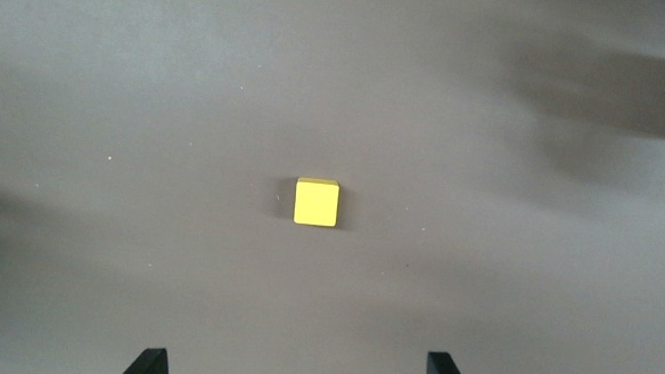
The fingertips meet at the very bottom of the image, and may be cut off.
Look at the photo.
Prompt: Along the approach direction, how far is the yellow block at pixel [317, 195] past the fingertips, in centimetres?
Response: About 35.7 cm.

